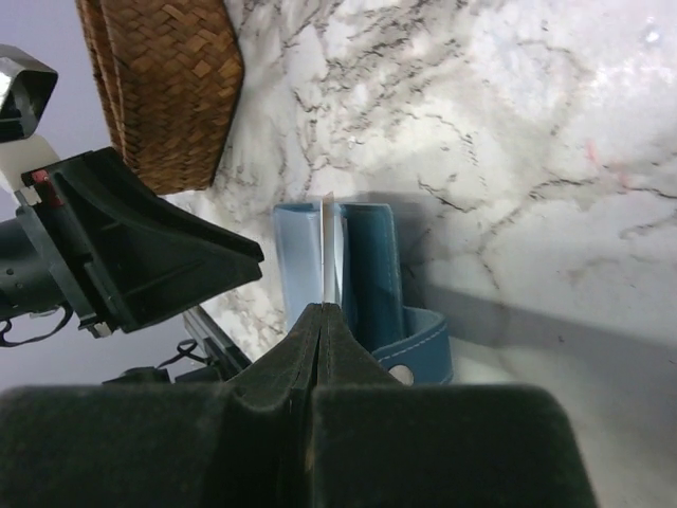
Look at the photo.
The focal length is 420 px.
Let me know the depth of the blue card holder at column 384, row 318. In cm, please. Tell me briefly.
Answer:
Somewhere near 18.4 cm.
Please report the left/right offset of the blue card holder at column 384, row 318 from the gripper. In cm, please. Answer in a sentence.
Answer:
My estimate is 2.5 cm to the right.
